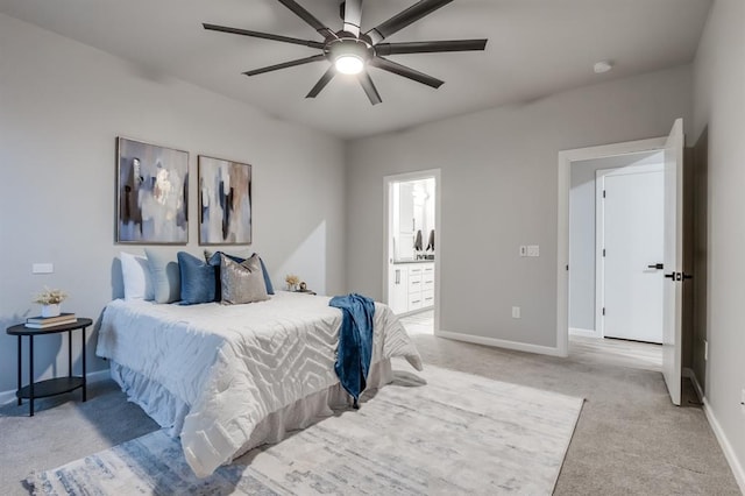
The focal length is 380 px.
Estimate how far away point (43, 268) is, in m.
2.85
